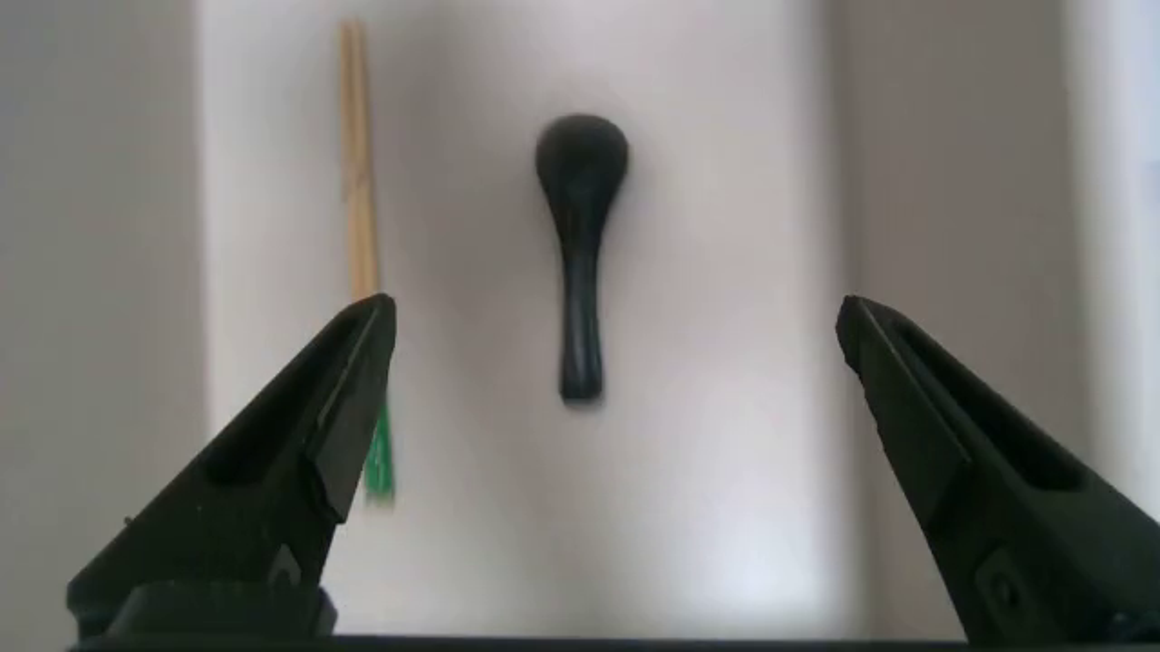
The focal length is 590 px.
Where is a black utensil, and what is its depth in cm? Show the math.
Location: (582, 151)
Opposite edges: (560, 395), (585, 117)
Size in pixels = √((585 − 560)² + (395 − 117)²) = 279 px
Physical size ≈ 13.3 cm
Depth = focal length × physical size ÷ size in pixels = 590 × 13.3 ÷ 279 = 28.1 cm
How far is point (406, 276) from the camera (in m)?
0.295
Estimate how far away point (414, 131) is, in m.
0.285
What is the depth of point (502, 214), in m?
0.296
